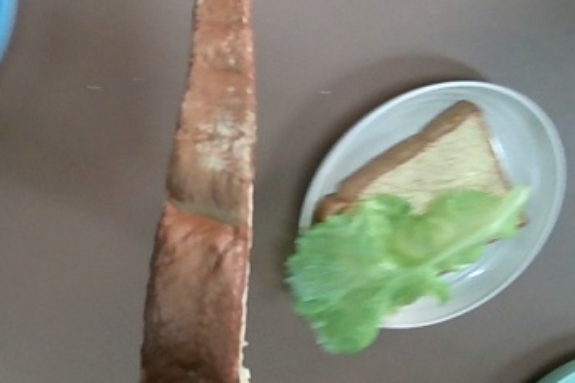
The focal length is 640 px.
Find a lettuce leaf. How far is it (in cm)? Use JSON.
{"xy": [369, 261], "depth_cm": 43.0}
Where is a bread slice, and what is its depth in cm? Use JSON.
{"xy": [202, 252], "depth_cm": 11.1}
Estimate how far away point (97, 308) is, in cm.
46.1
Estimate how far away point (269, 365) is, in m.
0.524
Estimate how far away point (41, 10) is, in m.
0.363
